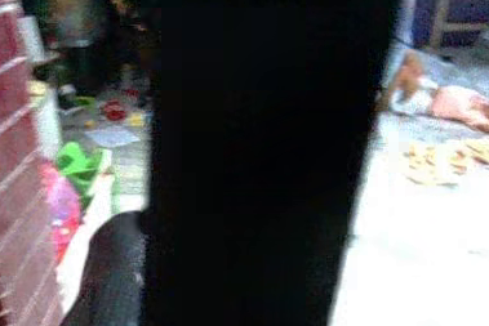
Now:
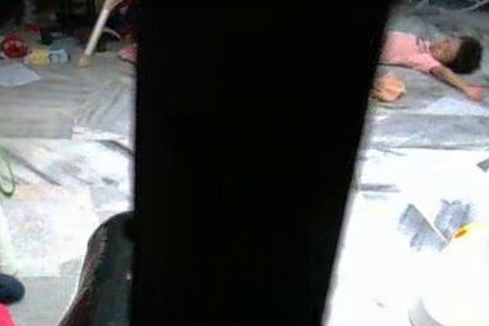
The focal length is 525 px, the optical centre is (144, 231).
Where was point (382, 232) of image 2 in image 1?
out of view
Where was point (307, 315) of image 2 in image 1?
on the gripper
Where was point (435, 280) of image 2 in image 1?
out of view
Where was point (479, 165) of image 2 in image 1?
out of view
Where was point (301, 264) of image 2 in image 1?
on the gripper
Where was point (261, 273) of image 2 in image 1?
on the gripper
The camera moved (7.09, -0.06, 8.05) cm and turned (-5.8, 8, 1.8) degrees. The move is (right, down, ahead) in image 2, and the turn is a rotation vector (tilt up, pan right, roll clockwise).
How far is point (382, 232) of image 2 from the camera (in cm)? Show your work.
Match in image 1: out of view, so can't triangulate
Depth ≈ 134.8 cm
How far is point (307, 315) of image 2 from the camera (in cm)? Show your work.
Match in image 1: it moves with the camera, so can't triangulate
Depth ≈ 5.7 cm
